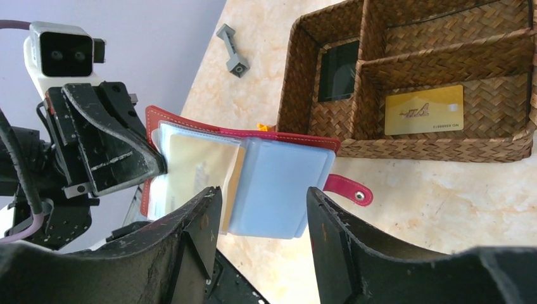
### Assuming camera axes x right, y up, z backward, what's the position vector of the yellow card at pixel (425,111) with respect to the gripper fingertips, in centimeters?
19.5, 7.2, -18.1

